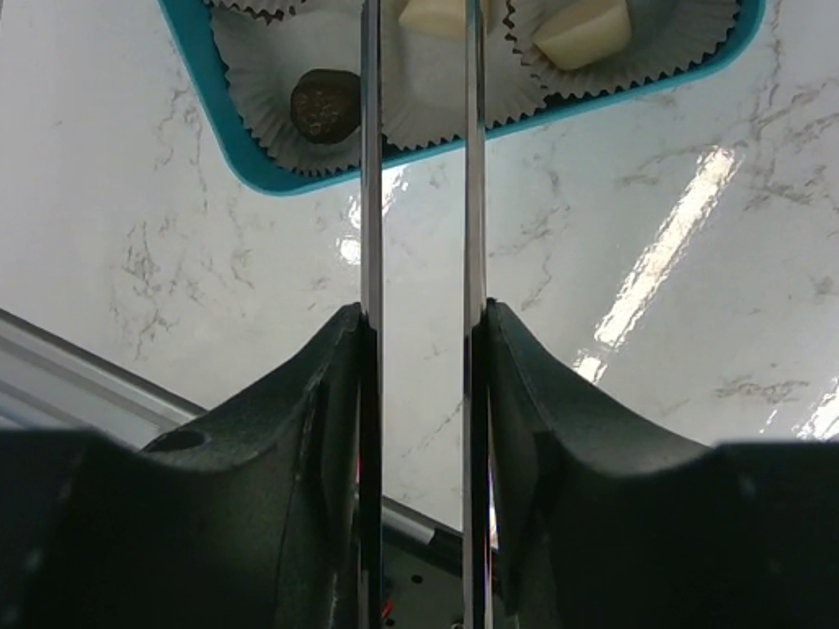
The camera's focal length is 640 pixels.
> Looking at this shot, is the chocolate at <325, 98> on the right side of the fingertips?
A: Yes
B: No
B
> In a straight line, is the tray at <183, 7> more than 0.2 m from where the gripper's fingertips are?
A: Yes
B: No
B
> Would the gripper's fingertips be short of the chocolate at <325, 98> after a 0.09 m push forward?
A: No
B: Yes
B
